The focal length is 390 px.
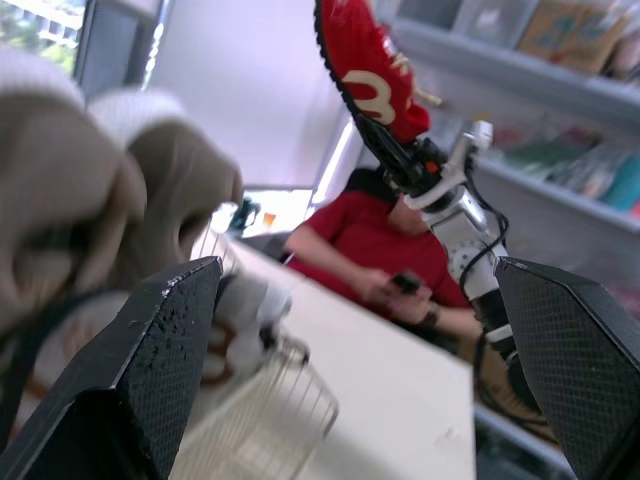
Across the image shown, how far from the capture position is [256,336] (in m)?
0.29

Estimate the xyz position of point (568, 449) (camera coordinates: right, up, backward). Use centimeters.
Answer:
(4.5, -3.9, -7.2)

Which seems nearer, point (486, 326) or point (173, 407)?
point (173, 407)

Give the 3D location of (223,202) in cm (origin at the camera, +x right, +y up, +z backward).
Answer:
(-6.1, 2.3, -24.4)

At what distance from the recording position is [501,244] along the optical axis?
0.43 meters

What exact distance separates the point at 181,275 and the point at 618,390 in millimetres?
79

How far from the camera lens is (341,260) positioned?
109.3cm

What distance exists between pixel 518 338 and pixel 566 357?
0.02m

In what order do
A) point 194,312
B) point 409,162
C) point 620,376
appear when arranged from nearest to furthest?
point 620,376 → point 194,312 → point 409,162

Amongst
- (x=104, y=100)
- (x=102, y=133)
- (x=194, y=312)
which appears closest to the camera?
(x=194, y=312)

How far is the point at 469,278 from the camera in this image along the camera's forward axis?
432 mm

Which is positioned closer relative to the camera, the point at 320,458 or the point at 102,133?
the point at 102,133

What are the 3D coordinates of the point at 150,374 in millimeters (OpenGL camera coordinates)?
(-28, -22, -64)

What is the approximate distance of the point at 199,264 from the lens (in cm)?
9.1

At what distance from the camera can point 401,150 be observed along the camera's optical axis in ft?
1.25

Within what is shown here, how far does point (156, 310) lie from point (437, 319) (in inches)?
41.38

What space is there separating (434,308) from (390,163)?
0.75 metres

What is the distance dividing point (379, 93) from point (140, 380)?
1.039 ft

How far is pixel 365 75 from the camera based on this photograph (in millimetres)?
319

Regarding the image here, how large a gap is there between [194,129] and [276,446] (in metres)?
0.33

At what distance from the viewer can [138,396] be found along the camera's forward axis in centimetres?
6.1

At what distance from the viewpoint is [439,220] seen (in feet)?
1.43

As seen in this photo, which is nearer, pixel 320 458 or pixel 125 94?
pixel 125 94
